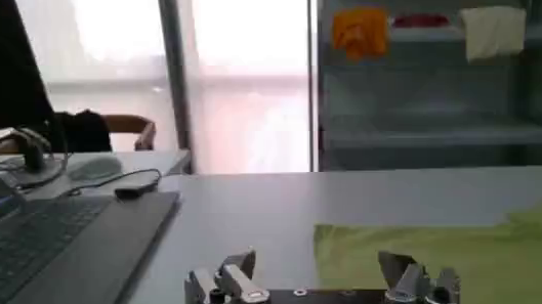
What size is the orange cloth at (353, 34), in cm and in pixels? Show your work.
Actual size ~ 17.8 cm
Edge pixels: (332, 34), (386, 34)
Size in pixels = 386 - 332 = 54 px
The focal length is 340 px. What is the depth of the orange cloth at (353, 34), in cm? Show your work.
Distance = focal length * actual size / size in pixels = 340 * 17.8 / 54 = 112.1 cm
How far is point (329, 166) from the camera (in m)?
1.63
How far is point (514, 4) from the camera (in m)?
1.44
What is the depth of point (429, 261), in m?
0.39
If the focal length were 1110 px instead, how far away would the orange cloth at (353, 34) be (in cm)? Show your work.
Distance = focal length * actual size / size in pixels = 1110 * 17.8 / 54 = 365.9 cm
